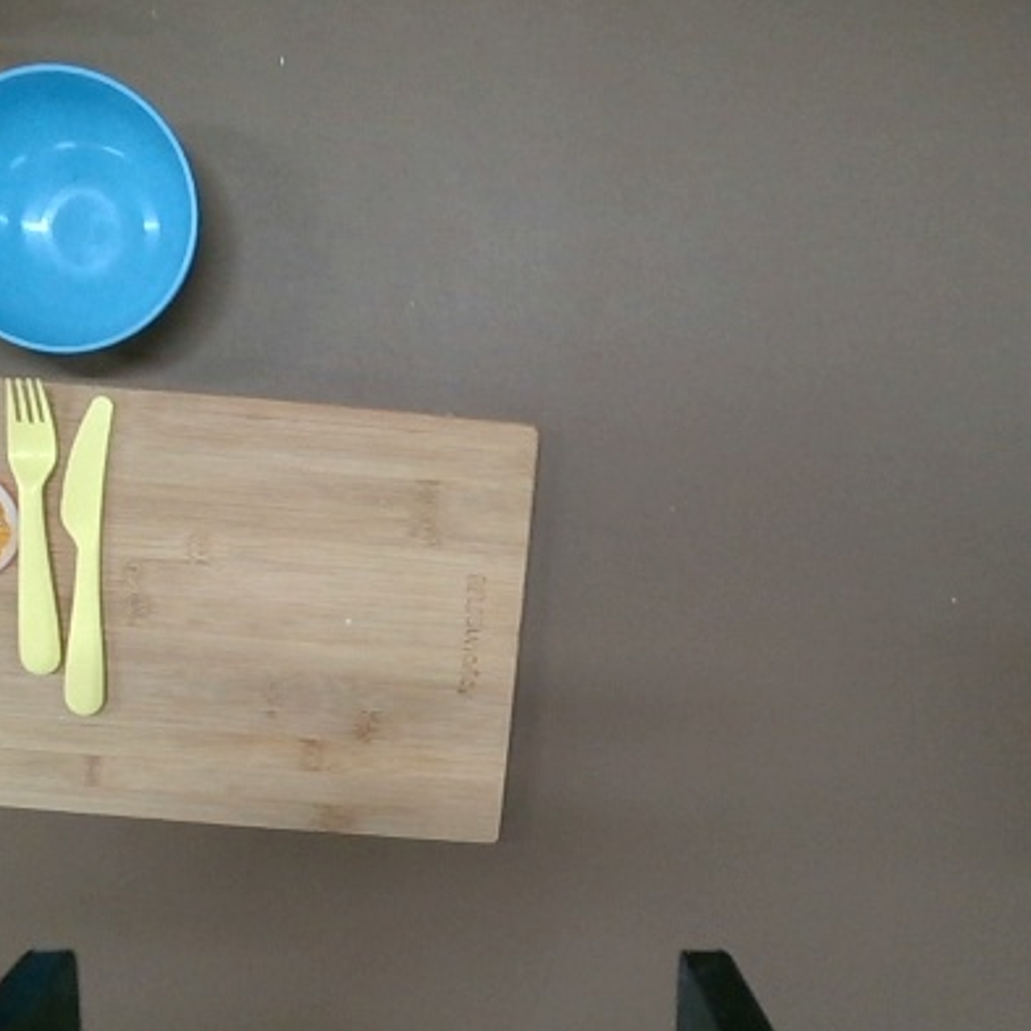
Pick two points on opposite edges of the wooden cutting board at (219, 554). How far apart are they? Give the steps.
Actual span ~ 23.7 cm
Opposite edges: (197, 821), (233, 397)
Span in the image = sqrt((233 - 197)**2 + (821 - 397)**2) = 426 px
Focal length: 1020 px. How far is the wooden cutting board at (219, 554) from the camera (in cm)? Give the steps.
Depth = focal length * actual span / span in the image = 1020 * 23.7 / 426 = 56.7 cm
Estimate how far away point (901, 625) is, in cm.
58.5
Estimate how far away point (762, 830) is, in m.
0.60
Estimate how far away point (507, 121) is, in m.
0.54
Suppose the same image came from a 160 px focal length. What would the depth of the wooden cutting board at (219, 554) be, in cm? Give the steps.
Depth = focal length * actual span / span in the image = 160 * 23.7 / 426 = 8.9 cm
